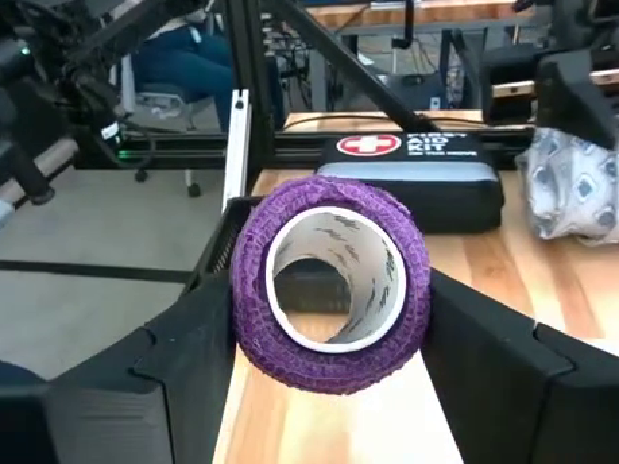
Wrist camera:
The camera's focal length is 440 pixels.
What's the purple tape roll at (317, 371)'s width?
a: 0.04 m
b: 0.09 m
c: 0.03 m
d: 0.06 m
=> a: 0.04 m
